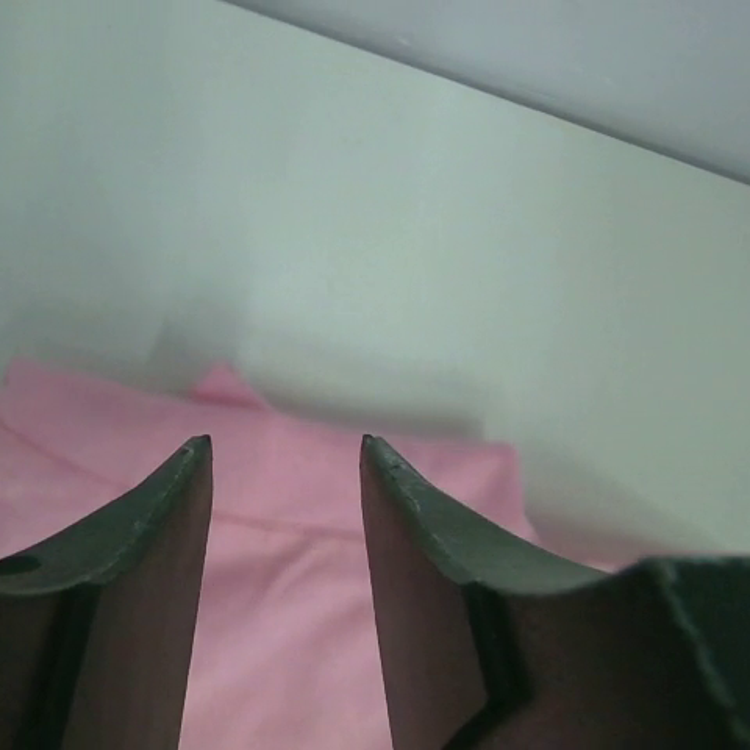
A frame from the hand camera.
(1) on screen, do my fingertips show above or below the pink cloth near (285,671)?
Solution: above
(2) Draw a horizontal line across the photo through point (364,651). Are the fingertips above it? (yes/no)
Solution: yes
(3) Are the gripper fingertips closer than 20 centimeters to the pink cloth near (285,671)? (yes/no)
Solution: yes
